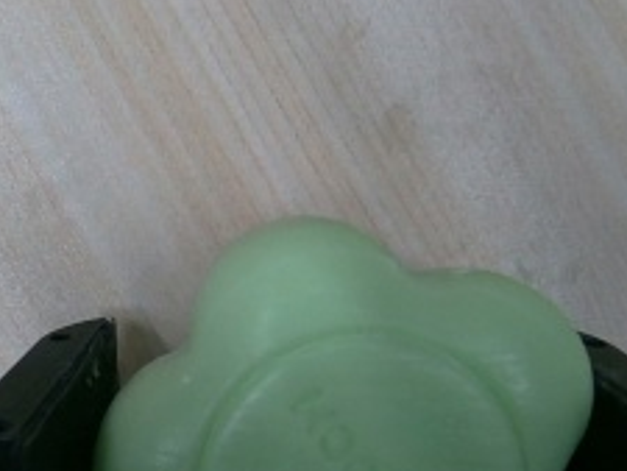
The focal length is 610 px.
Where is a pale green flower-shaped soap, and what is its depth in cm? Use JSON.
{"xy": [335, 450], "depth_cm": 6.2}
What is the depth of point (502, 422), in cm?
6.3
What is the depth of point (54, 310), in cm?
10.4
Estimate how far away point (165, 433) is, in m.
0.067
